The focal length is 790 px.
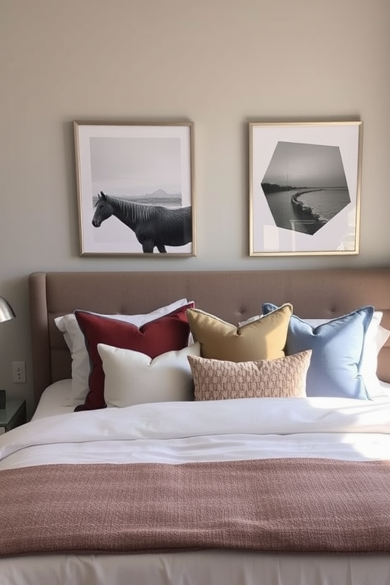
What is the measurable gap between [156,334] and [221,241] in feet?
2.25

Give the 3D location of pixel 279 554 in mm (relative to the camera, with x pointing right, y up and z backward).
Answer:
(225, -695, -2056)

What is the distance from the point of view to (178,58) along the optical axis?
3.79m

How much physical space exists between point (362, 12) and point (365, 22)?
49 mm

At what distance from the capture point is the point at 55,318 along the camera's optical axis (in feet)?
12.4

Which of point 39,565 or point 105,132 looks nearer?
point 39,565

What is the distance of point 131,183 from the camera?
3.83 metres

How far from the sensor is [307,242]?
3.88m

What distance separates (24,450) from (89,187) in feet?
4.81

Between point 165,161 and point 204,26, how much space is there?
0.64 meters

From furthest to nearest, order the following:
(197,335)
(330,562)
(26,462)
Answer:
(197,335)
(26,462)
(330,562)

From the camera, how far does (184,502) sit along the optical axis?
226 cm

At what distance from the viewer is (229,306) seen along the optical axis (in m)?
3.81

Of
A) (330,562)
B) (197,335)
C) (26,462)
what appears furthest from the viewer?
(197,335)

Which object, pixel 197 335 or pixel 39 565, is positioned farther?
pixel 197 335

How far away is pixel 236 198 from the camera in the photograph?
152 inches

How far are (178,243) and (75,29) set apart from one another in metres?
1.08

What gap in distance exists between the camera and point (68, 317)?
3.68 m

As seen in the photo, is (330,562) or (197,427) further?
(197,427)

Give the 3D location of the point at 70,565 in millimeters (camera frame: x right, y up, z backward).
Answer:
(-325, -714, -2060)

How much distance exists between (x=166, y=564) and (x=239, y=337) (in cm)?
140

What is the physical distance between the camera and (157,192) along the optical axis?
3.84 metres

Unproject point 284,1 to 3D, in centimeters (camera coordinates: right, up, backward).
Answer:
(42, 135, -375)
